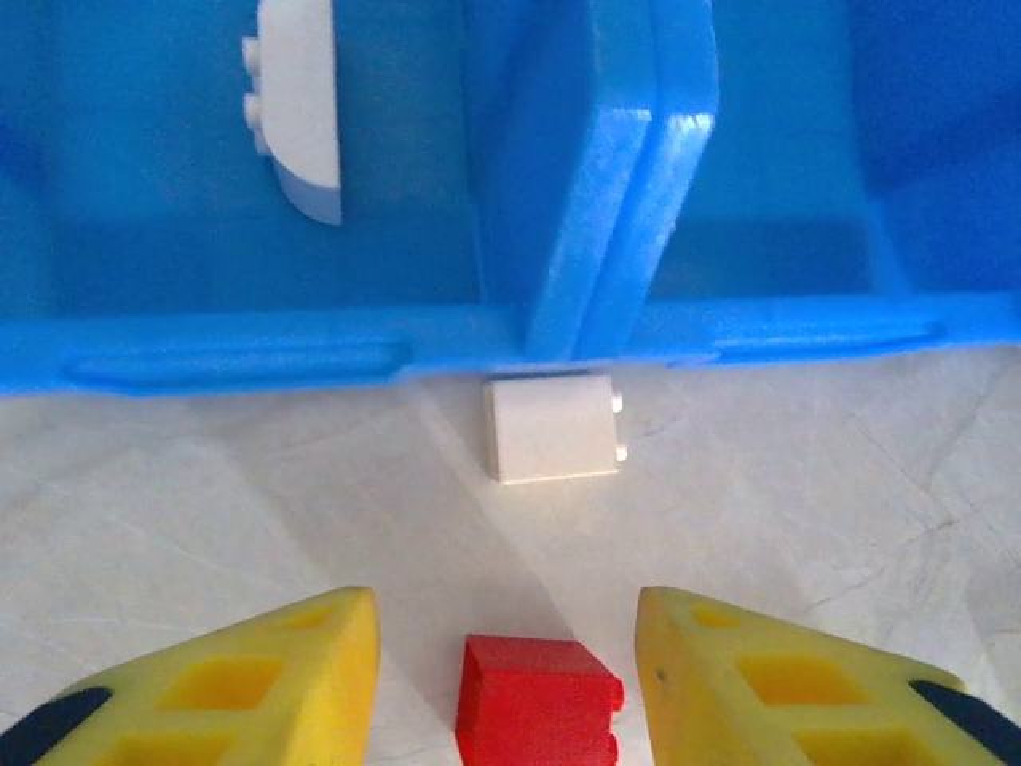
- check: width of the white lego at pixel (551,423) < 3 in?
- yes
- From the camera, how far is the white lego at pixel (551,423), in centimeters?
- Somewhere near 19.4 cm.
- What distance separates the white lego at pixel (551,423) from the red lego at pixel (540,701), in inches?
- They're about 3.1 in apart.
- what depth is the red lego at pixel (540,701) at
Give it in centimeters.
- It's 17.0 cm away.
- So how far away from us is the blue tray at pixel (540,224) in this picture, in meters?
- 0.134 m.
